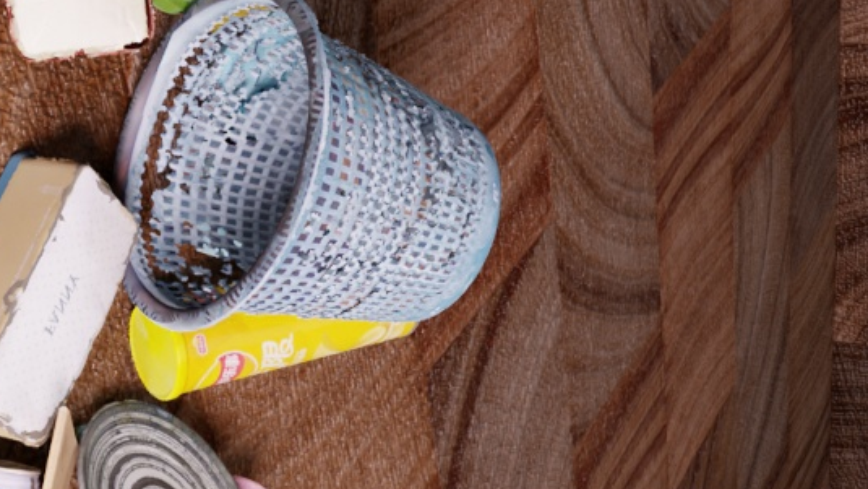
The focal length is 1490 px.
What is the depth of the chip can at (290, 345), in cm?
108.4
